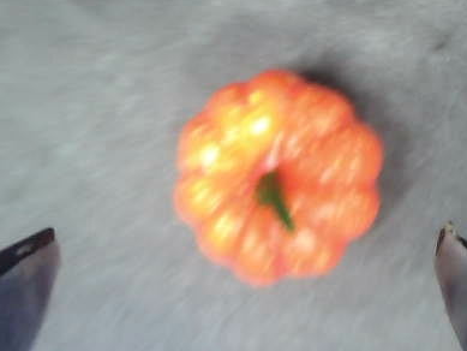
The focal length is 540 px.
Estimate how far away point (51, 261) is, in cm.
12.3
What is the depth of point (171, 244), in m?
0.258
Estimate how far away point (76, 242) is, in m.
0.265
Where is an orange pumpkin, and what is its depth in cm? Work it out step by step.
Pixel: (276, 191)
Endpoints: (203, 111), (347, 243)
Apparent span = sqrt((347 - 203)^2 + (243 - 111)^2) = 195 px
True span: about 7.6 cm
Distance = focal length * true span / apparent span = 540 * 7.6 / 195 = 21.0 cm
